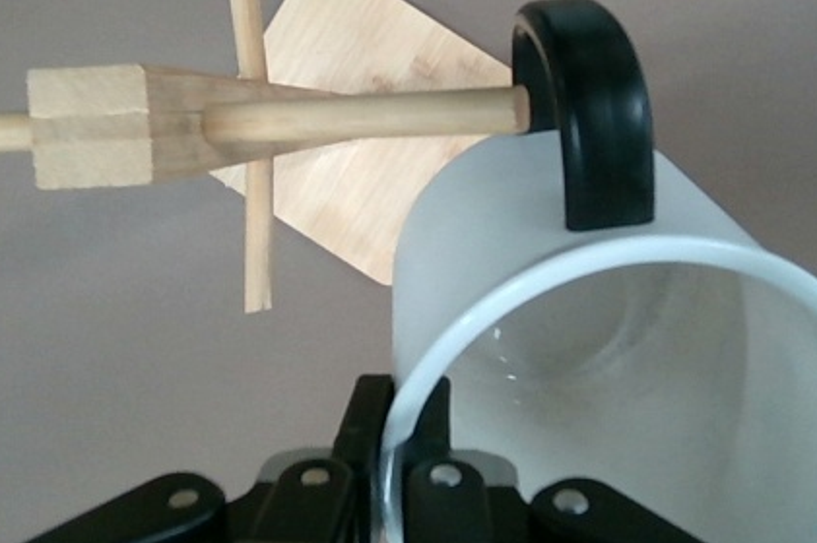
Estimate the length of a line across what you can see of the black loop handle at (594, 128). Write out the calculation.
Actual size ≈ 4.4 cm
Edge pixels: (552, 1), (626, 224)
Size in the image = √((626 - 552)² + (224 - 1)²) = 235 px
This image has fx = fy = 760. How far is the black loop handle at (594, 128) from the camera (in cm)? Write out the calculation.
Depth = focal length × actual size / size in the image = 760 × 4.4 / 235 = 14.2 cm
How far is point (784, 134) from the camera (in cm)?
48.0
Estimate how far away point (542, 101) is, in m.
0.173
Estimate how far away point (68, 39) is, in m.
0.497
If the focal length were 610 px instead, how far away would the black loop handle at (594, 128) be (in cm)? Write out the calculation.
Depth = focal length × actual size / size in the image = 610 × 4.4 / 235 = 11.4 cm
